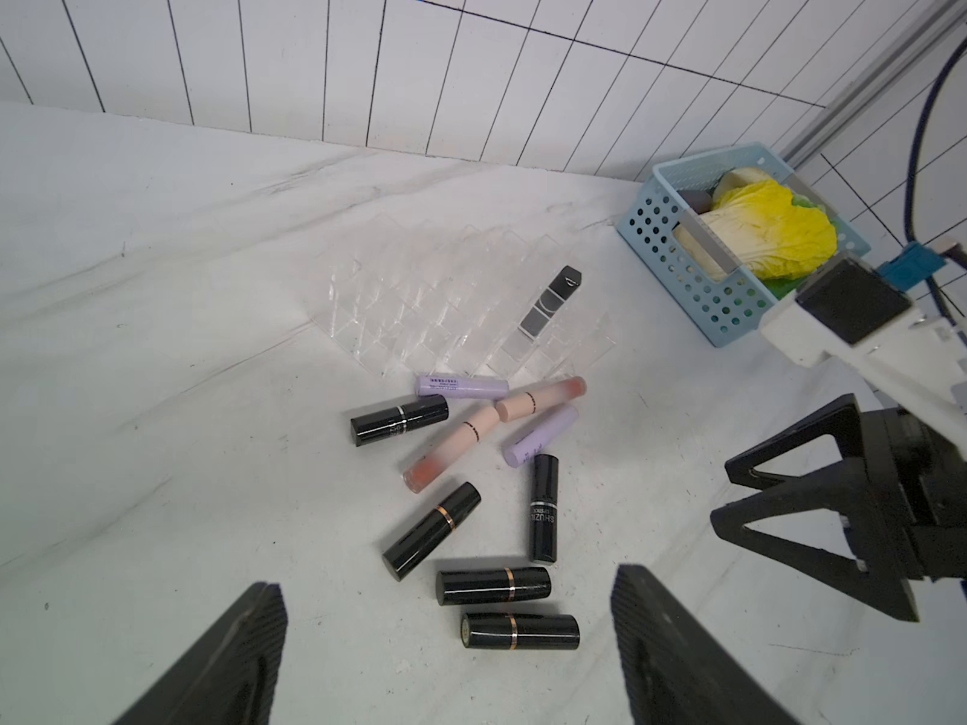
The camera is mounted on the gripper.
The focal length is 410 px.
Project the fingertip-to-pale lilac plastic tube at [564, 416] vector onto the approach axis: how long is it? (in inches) 9.4 inches.
